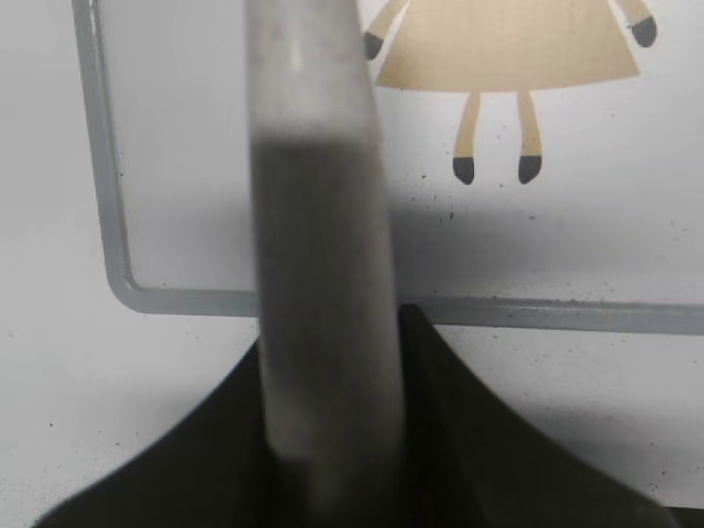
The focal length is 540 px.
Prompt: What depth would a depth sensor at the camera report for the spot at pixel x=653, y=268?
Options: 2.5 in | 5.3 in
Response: 5.3 in

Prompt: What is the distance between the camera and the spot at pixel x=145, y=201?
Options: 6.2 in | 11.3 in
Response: 6.2 in

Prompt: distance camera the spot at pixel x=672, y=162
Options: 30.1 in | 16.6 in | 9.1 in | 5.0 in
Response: 5.0 in

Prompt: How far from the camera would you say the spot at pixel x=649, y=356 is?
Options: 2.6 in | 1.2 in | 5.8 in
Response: 5.8 in

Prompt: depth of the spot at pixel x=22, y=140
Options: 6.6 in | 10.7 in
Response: 6.6 in

